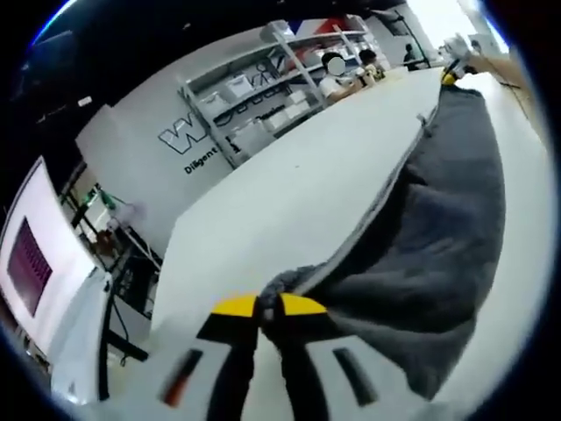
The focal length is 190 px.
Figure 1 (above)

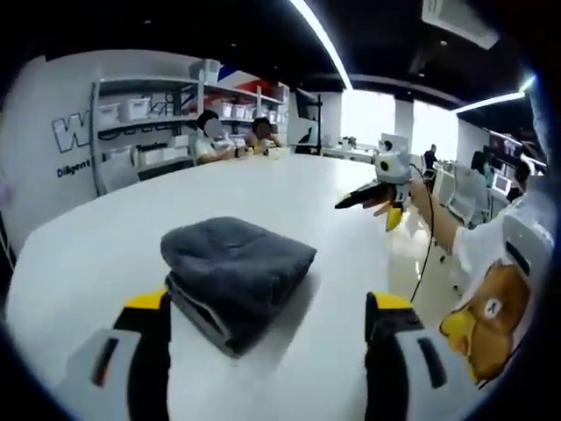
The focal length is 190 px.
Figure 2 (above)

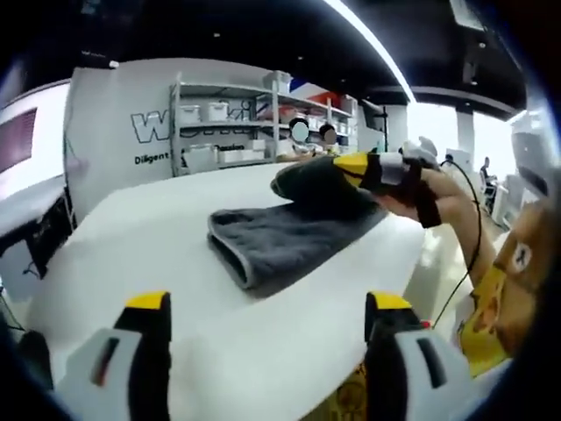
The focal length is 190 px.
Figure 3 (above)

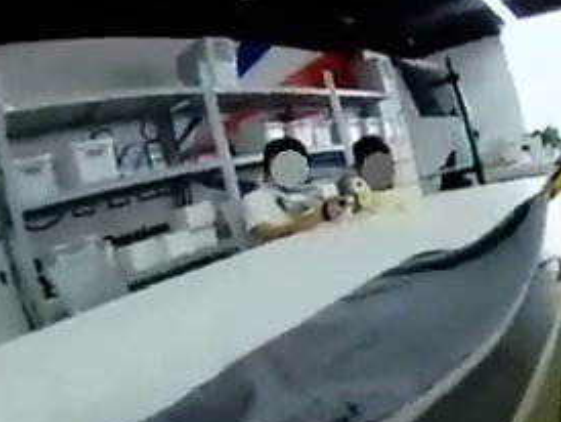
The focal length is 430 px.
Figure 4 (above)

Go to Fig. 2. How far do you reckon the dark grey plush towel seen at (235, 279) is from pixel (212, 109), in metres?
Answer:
About 3.40 m.
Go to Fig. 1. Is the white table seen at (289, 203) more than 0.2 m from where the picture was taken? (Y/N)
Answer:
Y
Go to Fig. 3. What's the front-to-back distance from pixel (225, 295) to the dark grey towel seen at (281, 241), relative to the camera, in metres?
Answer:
Roughly 0.07 m.
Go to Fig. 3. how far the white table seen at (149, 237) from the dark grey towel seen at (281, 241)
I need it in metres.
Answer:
That's roughly 0.24 m.
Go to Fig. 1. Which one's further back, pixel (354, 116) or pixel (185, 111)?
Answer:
Pixel (185, 111) sits farther back.
